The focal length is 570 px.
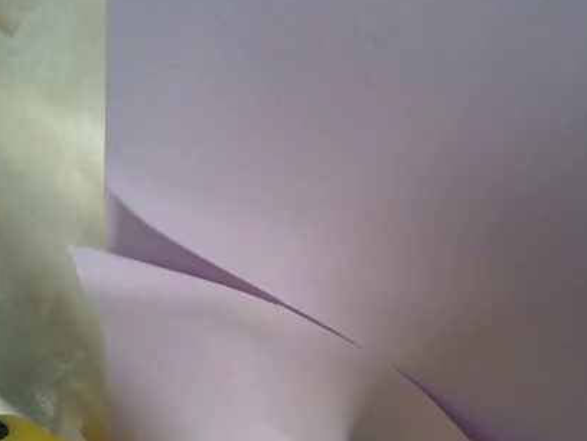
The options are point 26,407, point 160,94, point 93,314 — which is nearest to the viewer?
point 160,94

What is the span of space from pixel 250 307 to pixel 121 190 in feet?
0.102

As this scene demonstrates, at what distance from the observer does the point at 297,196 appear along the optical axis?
0.258ft

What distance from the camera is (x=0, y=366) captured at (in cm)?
15.6

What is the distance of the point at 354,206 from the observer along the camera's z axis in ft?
0.242

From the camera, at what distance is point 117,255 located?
108mm

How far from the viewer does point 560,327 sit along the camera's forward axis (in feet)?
0.203

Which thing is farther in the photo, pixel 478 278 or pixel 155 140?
pixel 155 140

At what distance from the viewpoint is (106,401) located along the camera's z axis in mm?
130

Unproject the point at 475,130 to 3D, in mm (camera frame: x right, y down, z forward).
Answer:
(20, -10, 61)

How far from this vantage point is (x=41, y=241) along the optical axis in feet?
0.401

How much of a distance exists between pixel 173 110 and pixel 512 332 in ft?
0.189

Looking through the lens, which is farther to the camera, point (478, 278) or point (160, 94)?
point (160, 94)

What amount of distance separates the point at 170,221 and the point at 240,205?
0.052 feet

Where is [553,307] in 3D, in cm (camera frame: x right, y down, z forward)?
(3.0, 1.0, 6.2)

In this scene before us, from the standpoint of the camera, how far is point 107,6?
0.292 ft

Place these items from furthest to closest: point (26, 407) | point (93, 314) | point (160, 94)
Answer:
point (26, 407)
point (93, 314)
point (160, 94)

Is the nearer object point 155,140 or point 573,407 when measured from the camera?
point 573,407

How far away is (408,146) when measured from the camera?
0.067 meters

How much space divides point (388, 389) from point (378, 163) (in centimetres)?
3.3

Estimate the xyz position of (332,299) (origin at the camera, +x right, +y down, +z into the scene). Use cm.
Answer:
(0.6, 1.1, 8.1)
